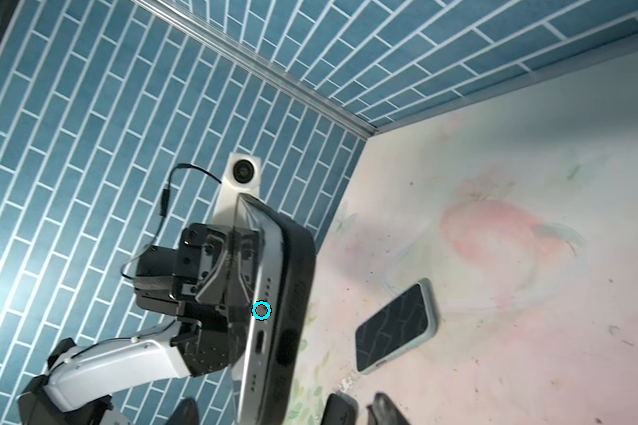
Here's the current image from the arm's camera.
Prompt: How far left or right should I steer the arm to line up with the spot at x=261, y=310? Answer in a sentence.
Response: Seen from the wrist camera, the spot at x=261, y=310 is offset from the fingertips by 0.4 centimetres to the left.

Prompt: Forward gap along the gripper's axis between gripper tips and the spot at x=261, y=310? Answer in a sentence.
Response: Looking down the gripper's axis, the fingertips are behind the spot at x=261, y=310 by 2.0 centimetres.

